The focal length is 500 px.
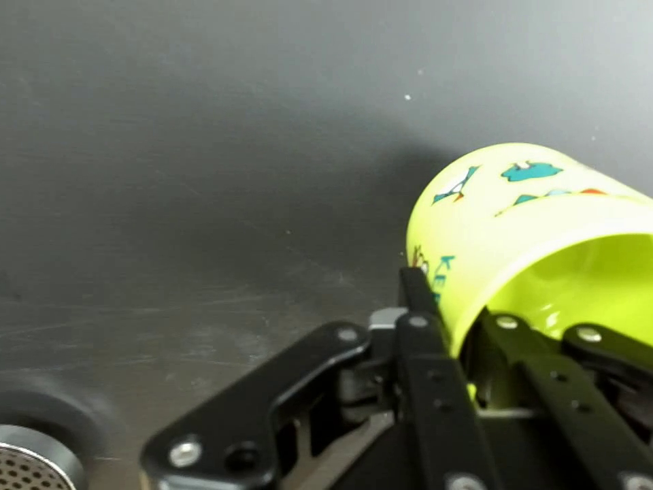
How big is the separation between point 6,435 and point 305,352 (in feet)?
0.995

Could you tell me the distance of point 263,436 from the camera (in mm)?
89

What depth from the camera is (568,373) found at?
0.097 metres

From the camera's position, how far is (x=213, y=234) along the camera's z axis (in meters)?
0.290

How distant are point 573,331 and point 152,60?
22.5 cm

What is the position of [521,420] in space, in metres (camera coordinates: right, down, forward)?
(0.037, 0.033, 0.094)

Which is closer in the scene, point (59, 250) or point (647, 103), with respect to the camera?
point (647, 103)

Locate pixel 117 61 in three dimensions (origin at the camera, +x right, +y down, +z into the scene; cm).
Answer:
(-10.3, -9.0, 25.0)

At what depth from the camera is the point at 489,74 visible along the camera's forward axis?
24.9cm

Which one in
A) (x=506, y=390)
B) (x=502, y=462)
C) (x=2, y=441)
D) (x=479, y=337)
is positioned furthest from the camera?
(x=2, y=441)

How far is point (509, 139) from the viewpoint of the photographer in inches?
10.32

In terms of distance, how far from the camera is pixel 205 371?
33.4 centimetres

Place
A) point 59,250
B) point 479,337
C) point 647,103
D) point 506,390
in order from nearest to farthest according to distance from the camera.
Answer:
1. point 506,390
2. point 479,337
3. point 647,103
4. point 59,250

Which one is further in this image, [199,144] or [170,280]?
[170,280]

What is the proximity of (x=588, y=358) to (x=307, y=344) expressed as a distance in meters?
0.065

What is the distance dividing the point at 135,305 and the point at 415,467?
268mm

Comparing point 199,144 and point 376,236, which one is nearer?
point 199,144

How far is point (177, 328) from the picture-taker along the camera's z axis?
1.047 ft

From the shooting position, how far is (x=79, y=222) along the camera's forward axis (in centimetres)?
28.8

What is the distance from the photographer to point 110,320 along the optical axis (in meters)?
0.317

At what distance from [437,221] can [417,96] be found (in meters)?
0.105

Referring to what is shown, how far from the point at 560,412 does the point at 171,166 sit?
23.6cm

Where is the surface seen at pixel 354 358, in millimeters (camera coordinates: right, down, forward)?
(6, 26, 114)
